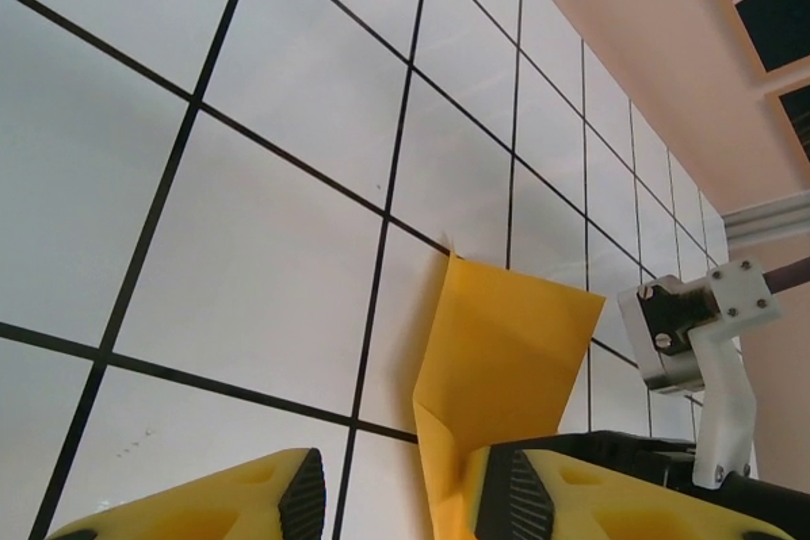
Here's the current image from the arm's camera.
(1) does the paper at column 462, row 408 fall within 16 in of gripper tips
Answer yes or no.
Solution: Yes
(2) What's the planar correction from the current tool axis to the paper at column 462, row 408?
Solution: 0.9 in right, then 3.9 in down
